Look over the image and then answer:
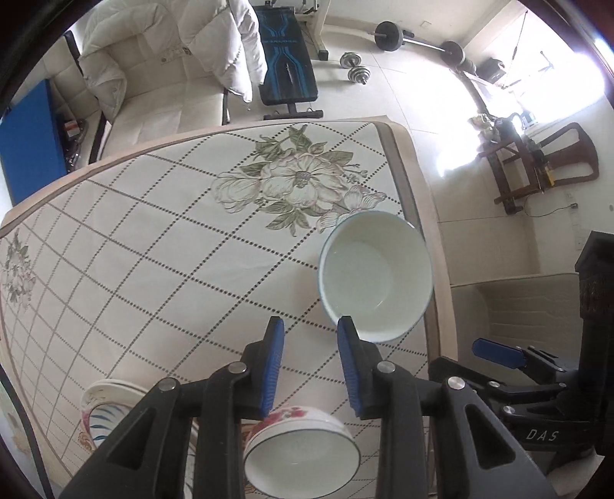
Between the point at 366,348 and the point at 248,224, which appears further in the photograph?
the point at 248,224

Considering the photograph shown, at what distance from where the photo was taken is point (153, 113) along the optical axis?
51.0cm

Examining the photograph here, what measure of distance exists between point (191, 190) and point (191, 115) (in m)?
0.50

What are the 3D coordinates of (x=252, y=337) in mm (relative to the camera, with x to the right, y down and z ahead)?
(-59, 81, 234)

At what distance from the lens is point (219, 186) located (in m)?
0.24

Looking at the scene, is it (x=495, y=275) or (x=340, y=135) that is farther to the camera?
(x=495, y=275)

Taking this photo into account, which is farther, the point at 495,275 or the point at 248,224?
the point at 495,275

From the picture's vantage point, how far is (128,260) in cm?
21.3

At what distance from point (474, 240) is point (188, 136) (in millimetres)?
1514

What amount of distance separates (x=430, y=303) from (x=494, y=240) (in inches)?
58.37

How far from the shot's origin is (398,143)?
285mm

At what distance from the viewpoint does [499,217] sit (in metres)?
1.27

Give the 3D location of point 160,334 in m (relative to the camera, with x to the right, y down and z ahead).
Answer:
(-0.164, 0.082, 0.215)

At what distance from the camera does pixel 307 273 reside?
25.0 centimetres

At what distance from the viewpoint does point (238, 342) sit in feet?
0.76

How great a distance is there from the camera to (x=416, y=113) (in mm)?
1206

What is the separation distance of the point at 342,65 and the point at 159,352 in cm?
166.0

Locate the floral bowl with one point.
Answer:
(303, 449)
